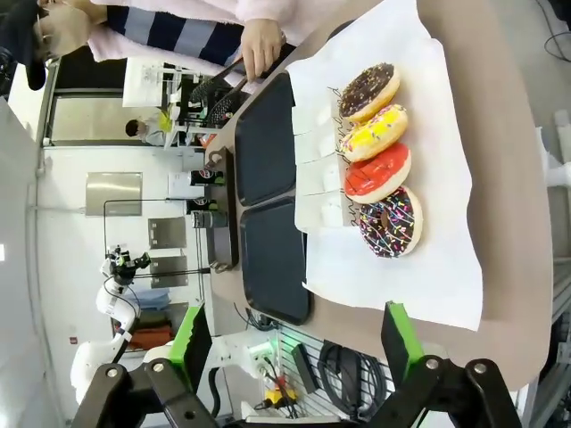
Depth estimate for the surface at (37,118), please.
About 2.95 m.

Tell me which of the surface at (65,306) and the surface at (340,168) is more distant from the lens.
The surface at (65,306).

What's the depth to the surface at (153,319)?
About 3.50 m.

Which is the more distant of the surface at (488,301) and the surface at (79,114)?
The surface at (79,114).

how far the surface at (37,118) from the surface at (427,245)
About 4.22 m.

